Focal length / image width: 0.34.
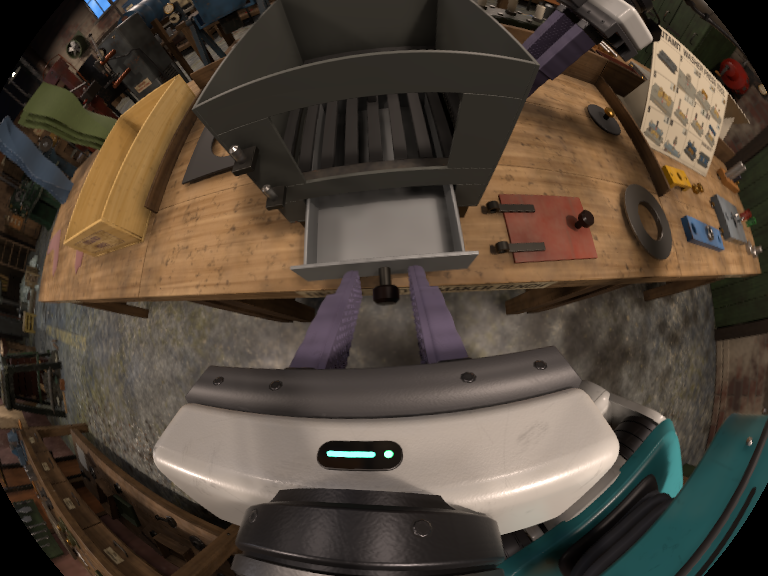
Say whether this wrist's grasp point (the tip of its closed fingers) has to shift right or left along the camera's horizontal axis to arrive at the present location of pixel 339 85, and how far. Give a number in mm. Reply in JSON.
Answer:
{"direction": "left", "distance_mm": 24}

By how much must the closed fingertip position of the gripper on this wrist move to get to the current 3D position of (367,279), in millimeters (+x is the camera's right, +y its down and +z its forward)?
(-19, -5, 76)

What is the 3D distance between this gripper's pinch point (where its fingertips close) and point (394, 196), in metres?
0.098

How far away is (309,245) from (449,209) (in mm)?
134

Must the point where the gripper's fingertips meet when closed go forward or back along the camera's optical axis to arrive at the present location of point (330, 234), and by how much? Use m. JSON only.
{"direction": "forward", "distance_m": 0.039}

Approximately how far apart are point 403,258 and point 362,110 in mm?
230

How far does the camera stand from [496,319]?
3.333ft

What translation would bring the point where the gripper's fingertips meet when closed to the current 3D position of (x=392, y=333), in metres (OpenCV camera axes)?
(0.034, 0.189, 0.831)

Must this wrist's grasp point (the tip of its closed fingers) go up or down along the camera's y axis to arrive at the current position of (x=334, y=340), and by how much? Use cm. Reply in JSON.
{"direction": "down", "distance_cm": 2.9}

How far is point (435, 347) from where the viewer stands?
101 millimetres

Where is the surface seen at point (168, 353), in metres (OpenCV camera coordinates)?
(-1.238, 0.376, 1.096)

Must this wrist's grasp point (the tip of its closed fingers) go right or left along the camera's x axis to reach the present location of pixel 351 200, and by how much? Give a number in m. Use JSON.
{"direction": "left", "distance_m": 0.034}

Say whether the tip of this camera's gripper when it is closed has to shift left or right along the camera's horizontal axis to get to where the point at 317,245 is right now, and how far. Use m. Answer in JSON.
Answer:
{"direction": "left", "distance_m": 0.066}

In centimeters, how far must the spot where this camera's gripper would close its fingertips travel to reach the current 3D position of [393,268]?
1.8

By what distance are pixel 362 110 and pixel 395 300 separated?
256 millimetres

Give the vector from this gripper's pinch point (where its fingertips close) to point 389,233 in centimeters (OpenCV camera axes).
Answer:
(0.5, -4.7, 3.4)

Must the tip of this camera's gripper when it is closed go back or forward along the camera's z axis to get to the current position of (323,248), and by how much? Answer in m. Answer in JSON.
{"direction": "forward", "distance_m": 0.036}

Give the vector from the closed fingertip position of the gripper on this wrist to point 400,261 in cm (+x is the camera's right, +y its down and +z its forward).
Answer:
(1.2, -1.6, -0.7)

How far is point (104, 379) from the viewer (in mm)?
1096

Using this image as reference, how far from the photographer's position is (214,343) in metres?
1.087
